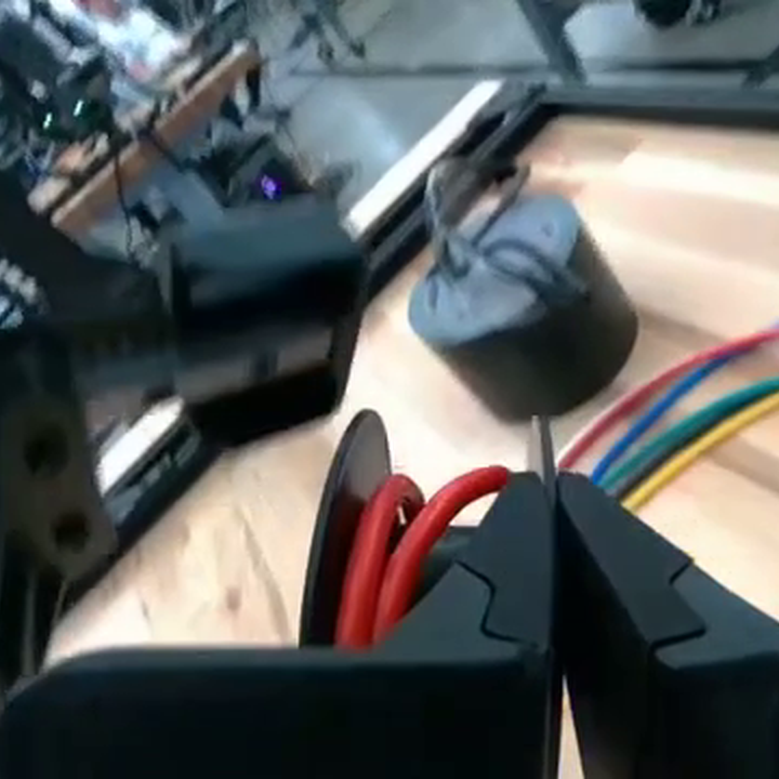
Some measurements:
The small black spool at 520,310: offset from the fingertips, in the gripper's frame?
right 0.5 centimeters / down 2.7 centimeters / forward 22.3 centimeters
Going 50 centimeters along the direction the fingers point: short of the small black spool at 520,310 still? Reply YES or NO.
NO
